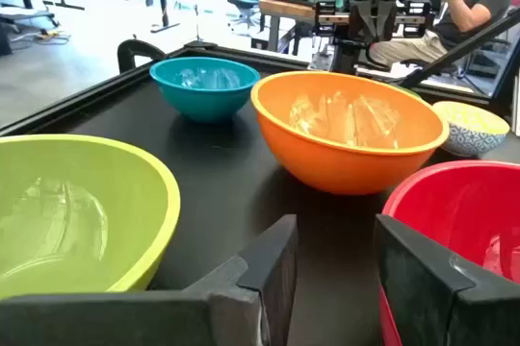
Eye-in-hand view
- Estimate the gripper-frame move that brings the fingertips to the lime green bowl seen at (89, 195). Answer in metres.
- 0.194 meters left; 0.049 meters down; 0.141 meters forward
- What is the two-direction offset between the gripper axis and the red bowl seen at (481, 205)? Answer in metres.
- 0.138 meters right; 0.059 meters down
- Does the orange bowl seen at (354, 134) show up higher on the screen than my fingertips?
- Yes
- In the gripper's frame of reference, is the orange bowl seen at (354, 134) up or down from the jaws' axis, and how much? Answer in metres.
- 0.041 meters down
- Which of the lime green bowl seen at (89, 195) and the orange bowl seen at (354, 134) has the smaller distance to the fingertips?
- The lime green bowl
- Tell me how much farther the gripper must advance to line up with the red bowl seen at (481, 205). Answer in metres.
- 0.146 meters
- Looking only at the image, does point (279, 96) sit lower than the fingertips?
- No
